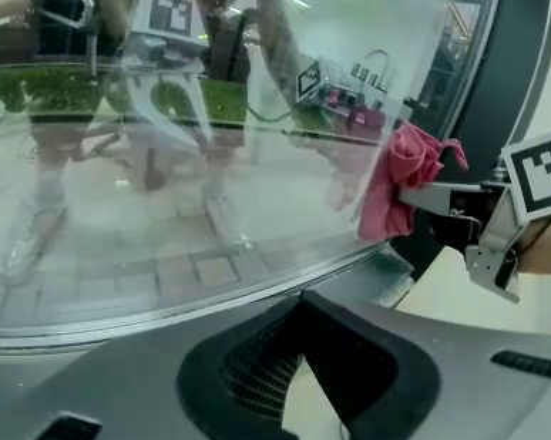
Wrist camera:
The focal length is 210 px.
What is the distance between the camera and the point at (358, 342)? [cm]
6.9

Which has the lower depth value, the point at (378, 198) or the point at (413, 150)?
point at (413, 150)

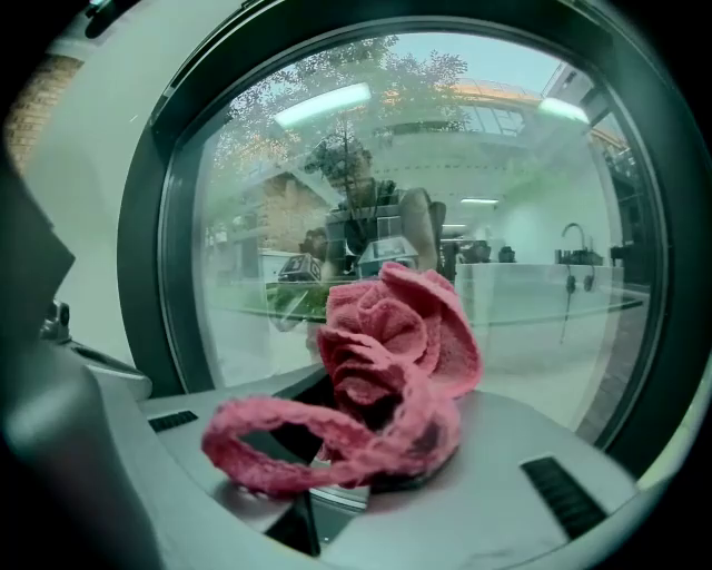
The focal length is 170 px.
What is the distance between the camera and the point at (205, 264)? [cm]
39.4

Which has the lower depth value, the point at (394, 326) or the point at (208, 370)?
point at (394, 326)

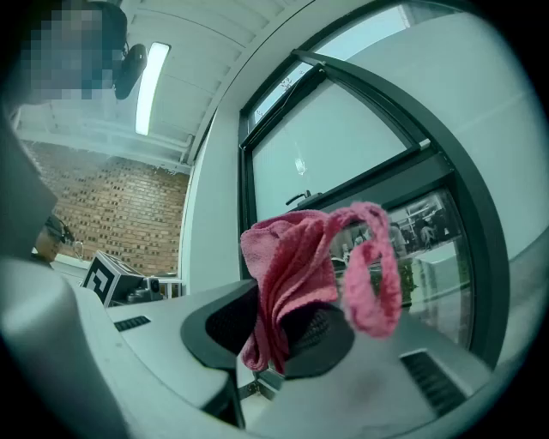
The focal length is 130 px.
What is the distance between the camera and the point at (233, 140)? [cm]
112.6

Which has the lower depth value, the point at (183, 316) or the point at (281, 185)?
point at (183, 316)

